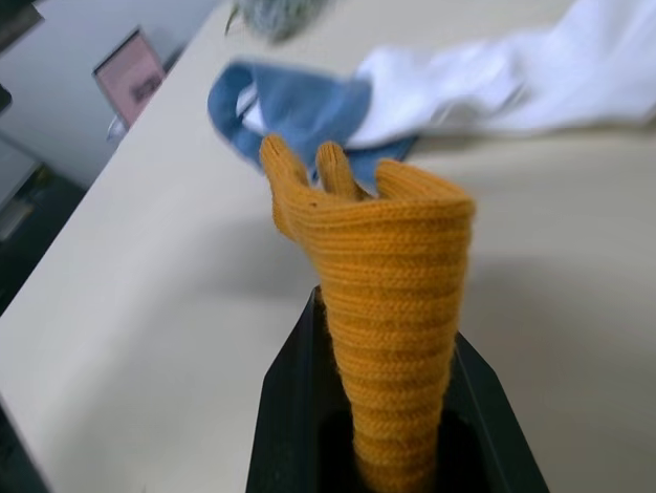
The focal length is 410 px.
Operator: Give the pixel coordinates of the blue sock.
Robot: (284, 100)
